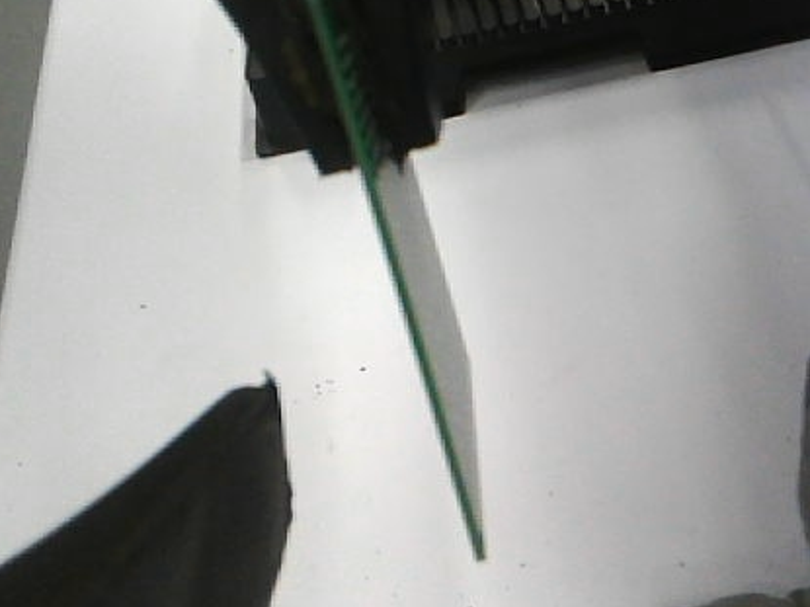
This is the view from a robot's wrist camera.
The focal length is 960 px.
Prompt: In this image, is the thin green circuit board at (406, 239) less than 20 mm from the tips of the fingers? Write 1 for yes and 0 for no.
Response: 0

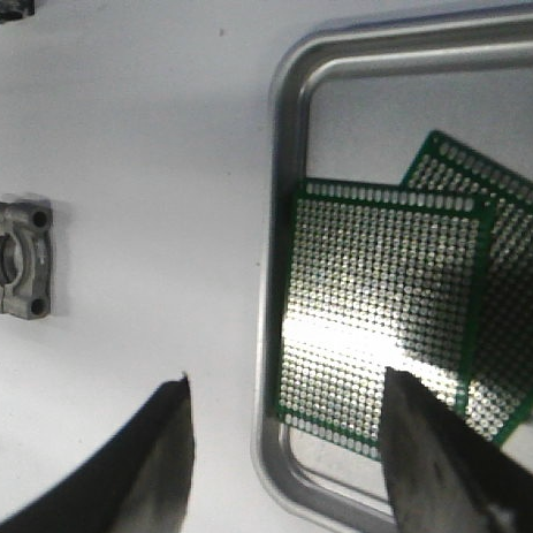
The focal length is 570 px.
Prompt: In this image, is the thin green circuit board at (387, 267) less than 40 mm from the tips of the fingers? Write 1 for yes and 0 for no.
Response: 0

